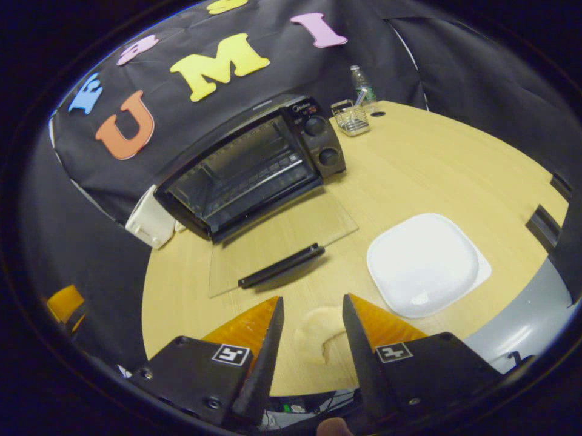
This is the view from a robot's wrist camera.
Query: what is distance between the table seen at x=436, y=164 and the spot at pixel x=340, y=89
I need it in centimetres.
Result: About 66.9 centimetres
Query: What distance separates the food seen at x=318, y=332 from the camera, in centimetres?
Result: About 20.1 centimetres
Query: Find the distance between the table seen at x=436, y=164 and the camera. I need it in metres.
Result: About 0.286 metres
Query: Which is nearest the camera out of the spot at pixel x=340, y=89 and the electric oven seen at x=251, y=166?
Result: The electric oven seen at x=251, y=166
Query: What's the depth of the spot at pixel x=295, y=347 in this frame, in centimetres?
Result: About 20.6 centimetres
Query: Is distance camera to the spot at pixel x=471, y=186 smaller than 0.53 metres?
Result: Yes
